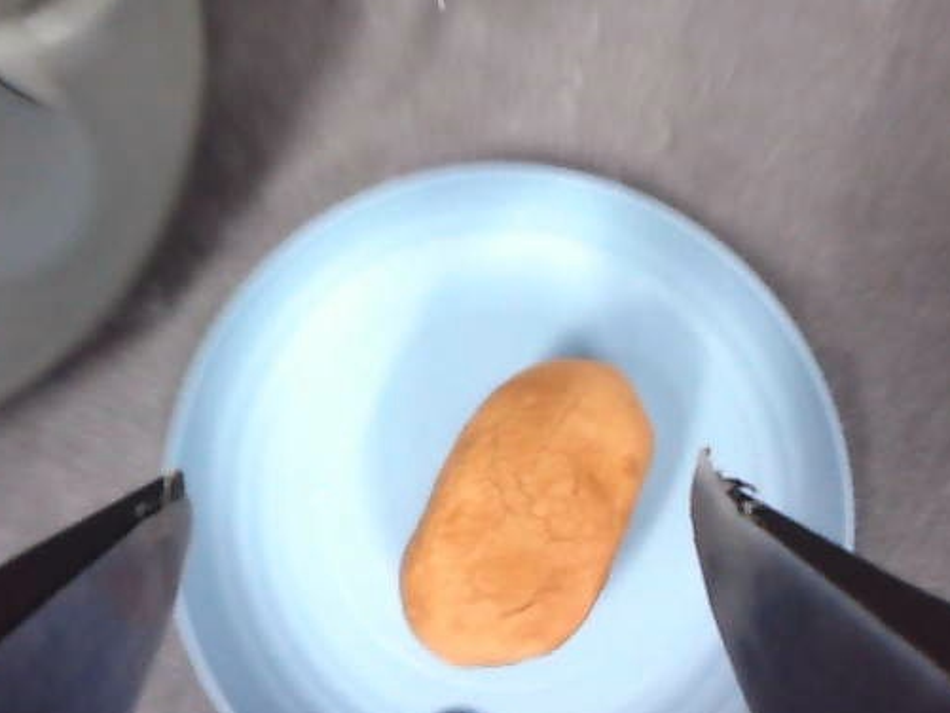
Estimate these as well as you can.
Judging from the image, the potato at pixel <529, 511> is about 8.6 centimetres long.
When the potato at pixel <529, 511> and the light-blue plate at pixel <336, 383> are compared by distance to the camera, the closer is the potato.
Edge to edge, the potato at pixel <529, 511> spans 4.8 centimetres.
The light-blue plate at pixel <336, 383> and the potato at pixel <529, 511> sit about 9.2 centimetres from each other.
